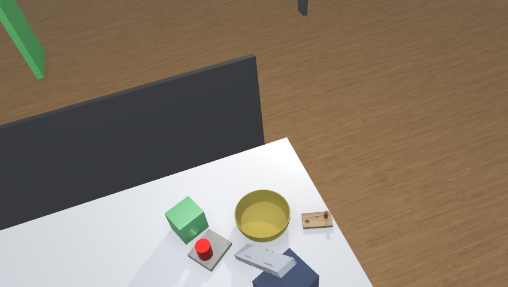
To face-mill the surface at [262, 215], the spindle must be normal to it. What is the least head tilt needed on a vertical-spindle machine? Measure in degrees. 0 deg
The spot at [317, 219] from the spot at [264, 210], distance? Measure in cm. 14.9 centimetres
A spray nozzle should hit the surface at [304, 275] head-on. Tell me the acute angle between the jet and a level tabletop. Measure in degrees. 90 deg
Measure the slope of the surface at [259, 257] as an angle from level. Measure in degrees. 46 deg
